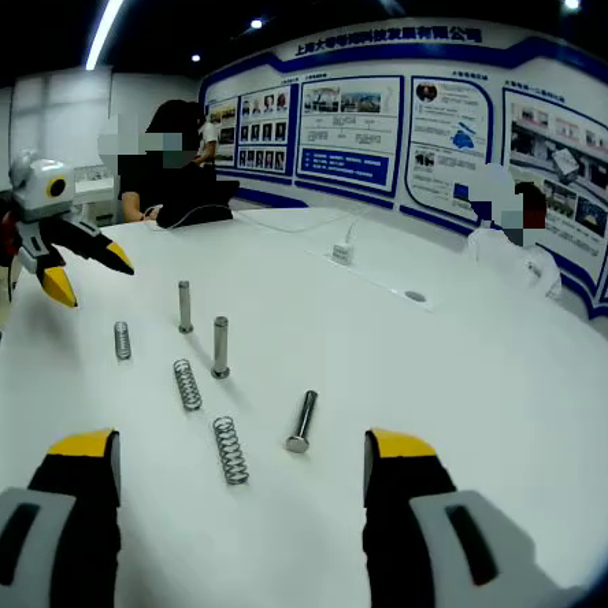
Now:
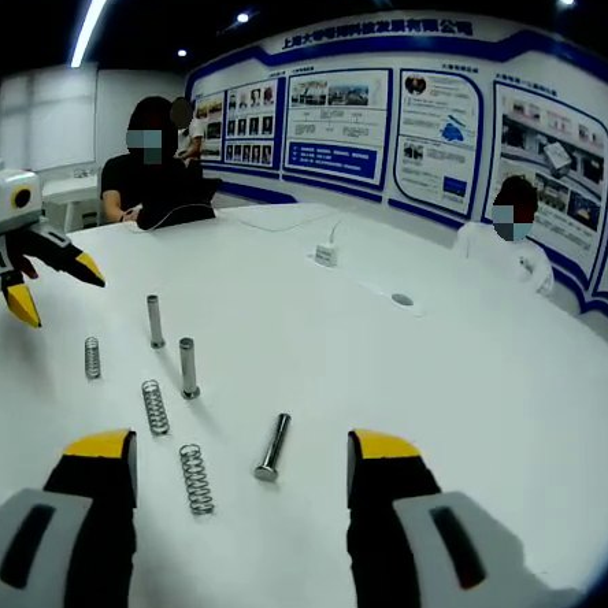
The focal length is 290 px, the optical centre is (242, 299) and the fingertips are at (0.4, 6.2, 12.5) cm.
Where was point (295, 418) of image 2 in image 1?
[320, 396]
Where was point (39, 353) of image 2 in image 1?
[67, 335]
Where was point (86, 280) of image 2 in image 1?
[116, 267]
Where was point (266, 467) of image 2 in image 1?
[298, 437]
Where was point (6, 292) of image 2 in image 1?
[41, 274]
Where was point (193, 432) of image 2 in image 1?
[225, 407]
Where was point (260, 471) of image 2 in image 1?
[292, 442]
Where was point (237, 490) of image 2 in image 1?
[269, 461]
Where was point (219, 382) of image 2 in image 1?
[248, 364]
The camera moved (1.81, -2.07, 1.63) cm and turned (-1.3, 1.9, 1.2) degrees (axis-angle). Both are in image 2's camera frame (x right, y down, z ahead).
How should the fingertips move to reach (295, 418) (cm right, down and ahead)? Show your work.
Same point in image 1: (320, 396)
Lens distortion: small
Corrected for the turn = (320, 396) rotated by (1.3, -1.9, -1.2) degrees = (311, 386)
Parallax in y = 386 - 418 = -32 px
Pixels from centre = 386 - 299 = 87 px
Depth = (focal length * move down - pixels from centre * move ahead) / parallax = (290 * (-2.07) - 87 * 1.63) / (-32) = (-600.3 - 141.81) / (-32) = -742.11 / (-32) = 23.2 cm
Right of the camera ~ 4.5 cm
Down from the camera ~ 10.2 cm
From the fingertips = (right, down, depth) - fingertips = (4.5, 10.2, 23.2) - (0.4, 6.2, 12.5) = (4.1, 4.0, 10.7) cm
Would the fingertips close on that exact spot? no
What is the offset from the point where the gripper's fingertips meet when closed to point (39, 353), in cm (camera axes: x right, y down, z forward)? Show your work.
Same point in image 1: (67, 335)
Lens distortion: too large to triangulate
Estimated depth ~ 26.2 cm
Right of the camera ~ -22.8 cm
Down from the camera ~ 6.1 cm
From the fingertips = (right, down, depth) - fingertips = (-22.8, 6.1, 26.2) - (0.4, 6.2, 12.5) = (-23.2, -0.1, 13.7) cm
Would the fingertips close on that exact spot? no
